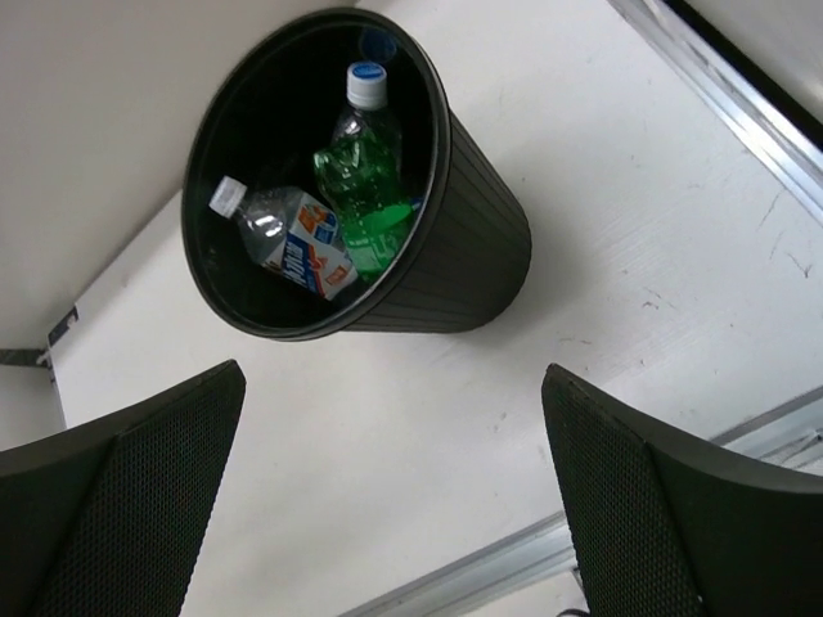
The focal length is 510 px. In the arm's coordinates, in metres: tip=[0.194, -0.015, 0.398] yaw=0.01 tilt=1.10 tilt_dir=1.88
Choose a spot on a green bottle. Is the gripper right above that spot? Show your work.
Green bottle: pixel (363, 171)
Spot straight below the gripper: (605, 382)
Gap right in the image ≈ -0.136 m
Gap up in the image ≈ 0.158 m
Image right, in the arm's axes = (cos(yaw), sin(yaw)) = (cos(0.01), sin(0.01)) = (1.000, 0.010)
Image up, in the arm's axes = (-sin(yaw), cos(yaw)) = (-0.010, 1.000)
Move = gap right × image right + gap up × image up = -0.136 × (1.000, 0.010) + 0.158 × (-0.010, 1.000) = (-0.138, 0.157) m
New position = tip + move = (0.194, -0.015) + (-0.138, 0.157) = (0.056, 0.142) m
Distance to move = √((-0.138)² + 0.157²) = 0.209 m
Lined up (within 0.02 m)? 0.209 ≥ 0.02, so no
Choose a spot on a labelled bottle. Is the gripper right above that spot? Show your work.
Labelled bottle: pixel (304, 251)
Spot straight below the gripper: (605, 382)
Gap right in the image ≈ -0.200 m
Gap up in the image ≈ 0.105 m
Image right, in the arm's axes = (cos(yaw), sin(yaw)) = (cos(0.01), sin(0.01)) = (1.000, 0.010)
Image up, in the arm's axes = (-sin(yaw), cos(yaw)) = (-0.010, 1.000)
Move = gap right × image right + gap up × image up = -0.200 × (1.000, 0.010) + 0.105 × (-0.010, 1.000) = (-0.201, 0.103) m
New position = tip + move = (0.194, -0.015) + (-0.201, 0.103) = (-0.007, 0.088) m
Distance to move = √((-0.201)² + 0.103²) = 0.226 m
Lined up (within 0.02 m)? 0.226 ≥ 0.02, so no
